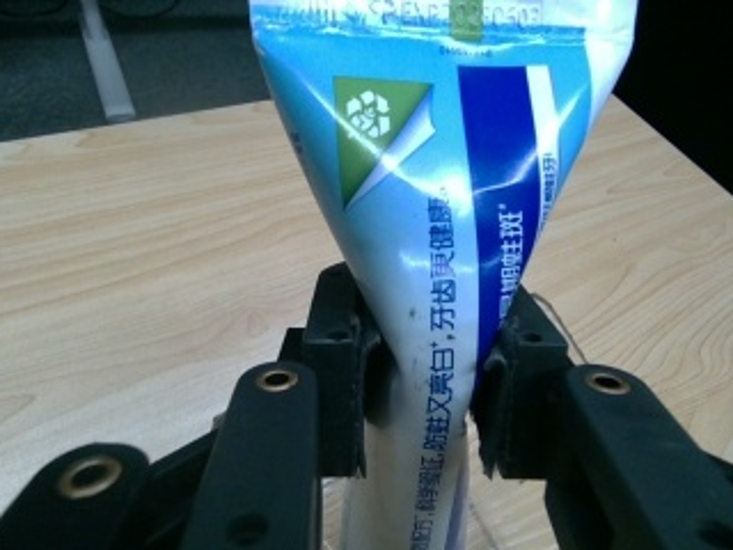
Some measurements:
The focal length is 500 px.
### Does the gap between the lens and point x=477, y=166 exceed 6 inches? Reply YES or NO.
NO.

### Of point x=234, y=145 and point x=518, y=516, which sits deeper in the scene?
Point x=234, y=145.

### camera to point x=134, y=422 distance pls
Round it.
About 9 inches.

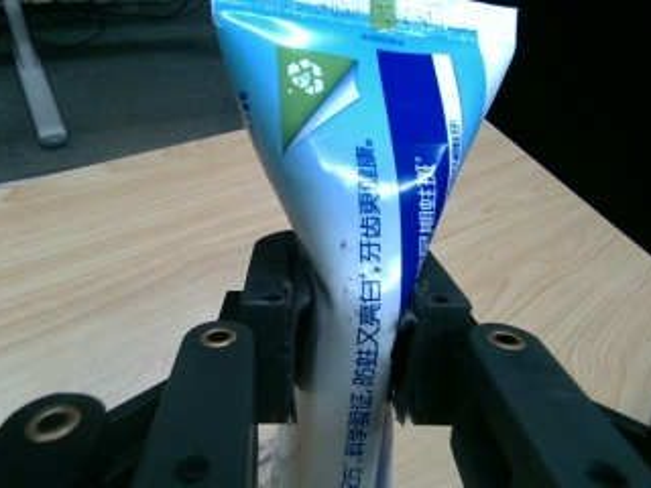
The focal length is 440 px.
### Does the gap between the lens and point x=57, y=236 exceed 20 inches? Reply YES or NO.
NO.

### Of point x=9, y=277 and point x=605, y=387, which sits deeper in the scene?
Point x=605, y=387.

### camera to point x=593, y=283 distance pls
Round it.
About 15 inches.

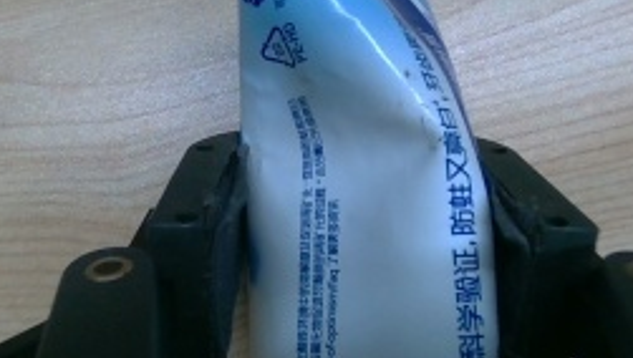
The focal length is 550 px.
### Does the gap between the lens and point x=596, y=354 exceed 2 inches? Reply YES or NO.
YES.

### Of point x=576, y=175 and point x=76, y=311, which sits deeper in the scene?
Point x=576, y=175.

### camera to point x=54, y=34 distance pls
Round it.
About 5 inches.

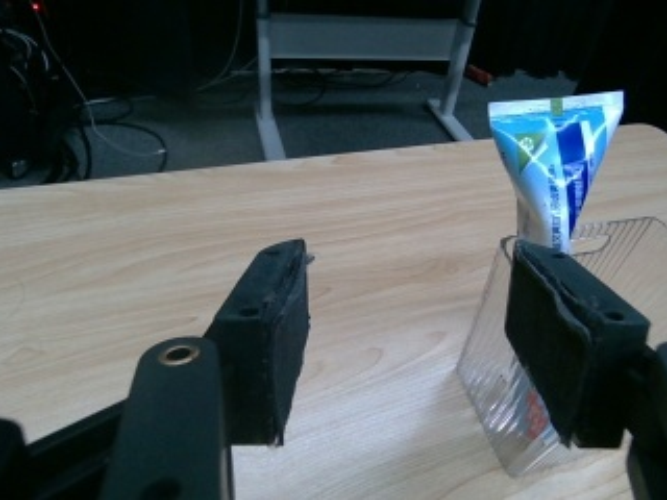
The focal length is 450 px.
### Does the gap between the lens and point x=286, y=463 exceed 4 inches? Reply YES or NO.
YES.

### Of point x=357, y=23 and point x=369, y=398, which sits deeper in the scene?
Point x=357, y=23.

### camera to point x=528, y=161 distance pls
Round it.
About 7 inches.

